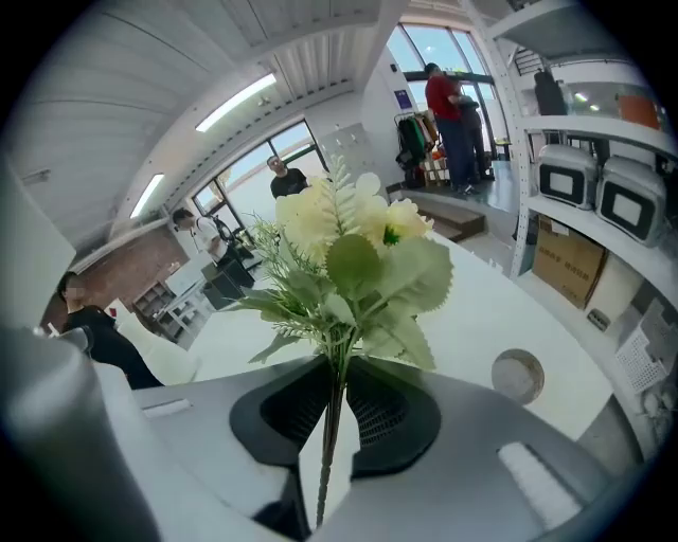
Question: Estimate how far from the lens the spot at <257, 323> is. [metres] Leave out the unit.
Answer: 0.35

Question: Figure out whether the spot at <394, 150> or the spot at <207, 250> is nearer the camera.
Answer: spot at <207, 250>

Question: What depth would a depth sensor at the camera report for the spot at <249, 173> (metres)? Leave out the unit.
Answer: 3.09

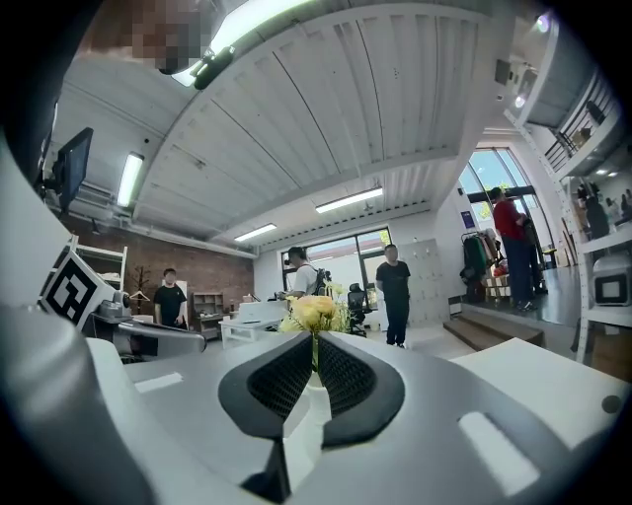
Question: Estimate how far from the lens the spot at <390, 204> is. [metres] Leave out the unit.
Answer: 3.30

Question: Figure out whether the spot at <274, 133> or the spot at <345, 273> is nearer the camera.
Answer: spot at <274, 133>

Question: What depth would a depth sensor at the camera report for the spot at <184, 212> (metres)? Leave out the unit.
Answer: 2.39

